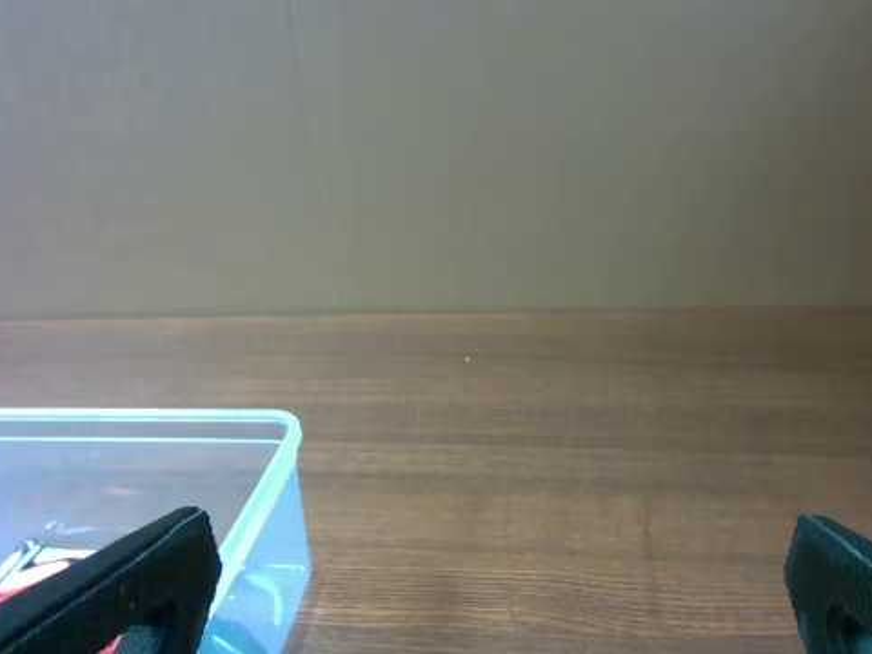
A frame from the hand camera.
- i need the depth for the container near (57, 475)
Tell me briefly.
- 0.318 metres from the camera.
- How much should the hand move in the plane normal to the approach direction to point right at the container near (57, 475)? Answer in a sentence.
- Go 0.243 metres left and 0.135 metres down.
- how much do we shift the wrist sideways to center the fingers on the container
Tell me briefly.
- Close to 0.243 metres left.
